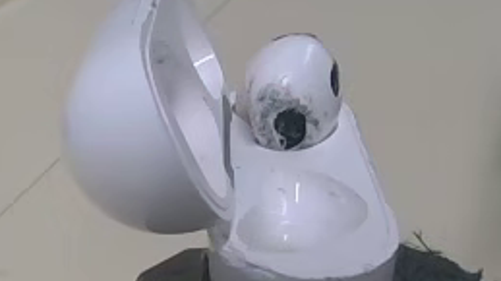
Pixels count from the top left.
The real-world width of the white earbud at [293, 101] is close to 1.1 centimeters.
